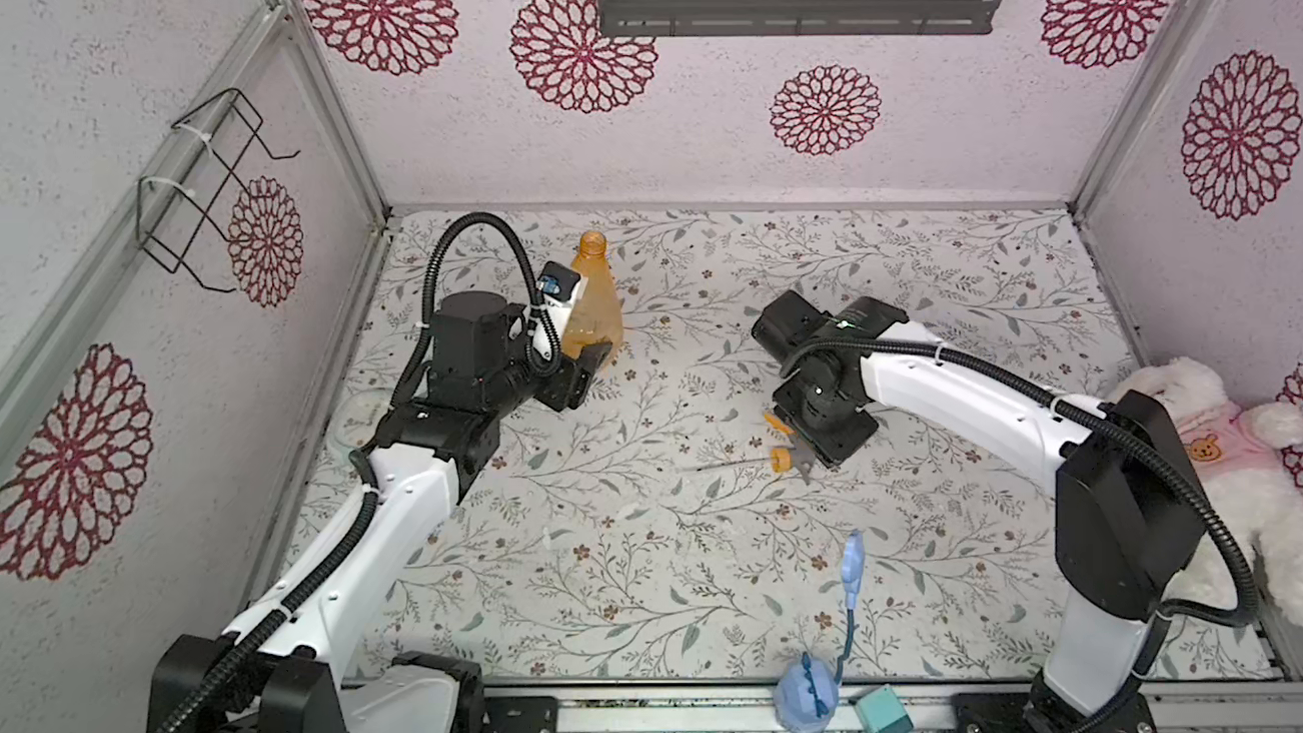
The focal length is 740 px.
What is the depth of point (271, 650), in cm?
42.2
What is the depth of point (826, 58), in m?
1.079
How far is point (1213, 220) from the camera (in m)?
0.986
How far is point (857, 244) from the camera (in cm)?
119.2
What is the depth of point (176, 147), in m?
0.782
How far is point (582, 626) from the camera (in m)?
0.829
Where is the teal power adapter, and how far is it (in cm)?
(889, 724), 74.3 cm
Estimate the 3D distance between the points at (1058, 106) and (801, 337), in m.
0.702
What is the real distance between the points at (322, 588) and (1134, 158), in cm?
120.3
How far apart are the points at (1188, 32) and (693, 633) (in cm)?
99.7
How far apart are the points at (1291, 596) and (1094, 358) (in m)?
0.364
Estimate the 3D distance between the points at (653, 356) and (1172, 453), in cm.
67.7
